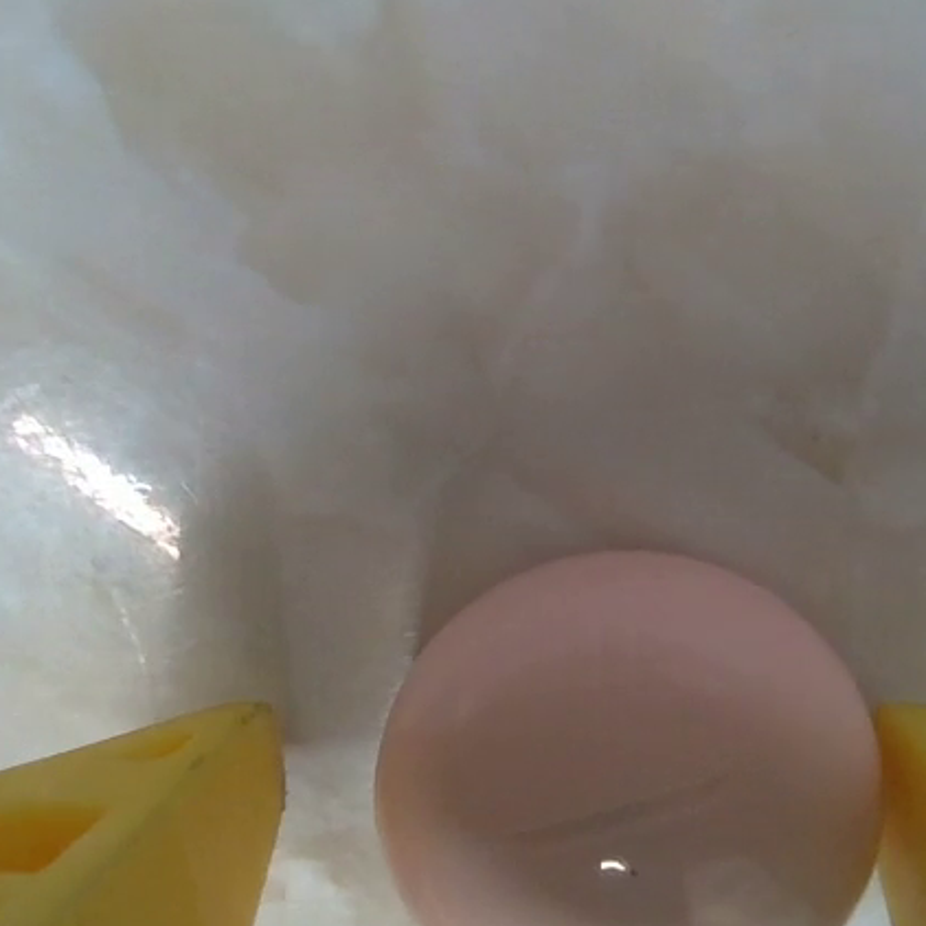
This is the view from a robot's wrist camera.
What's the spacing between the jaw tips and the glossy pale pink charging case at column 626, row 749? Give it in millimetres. roughly 16 millimetres
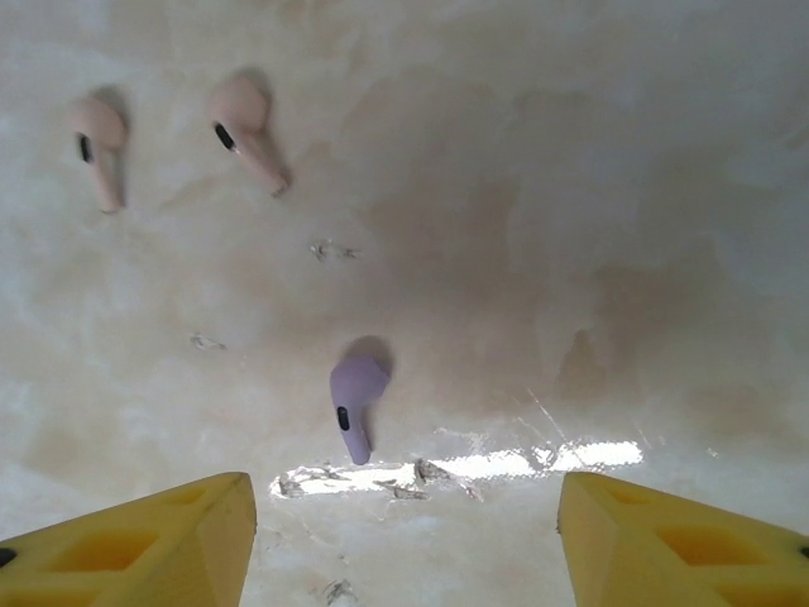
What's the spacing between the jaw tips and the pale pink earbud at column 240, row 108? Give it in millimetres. roughly 110 millimetres
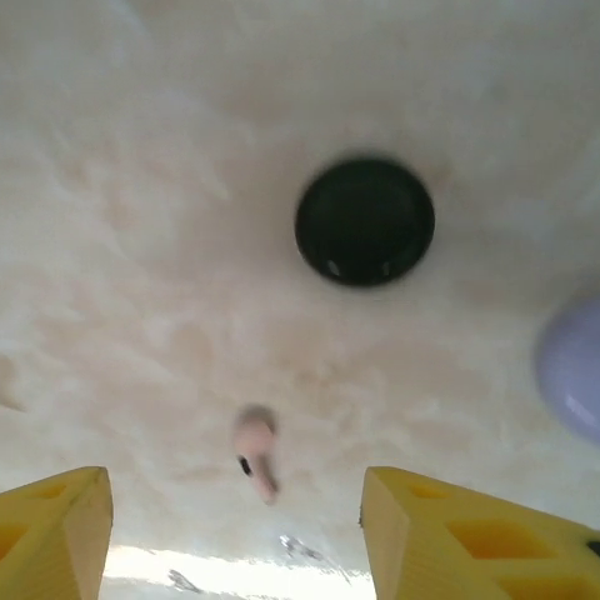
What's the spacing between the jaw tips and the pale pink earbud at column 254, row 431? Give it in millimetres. roughly 106 millimetres
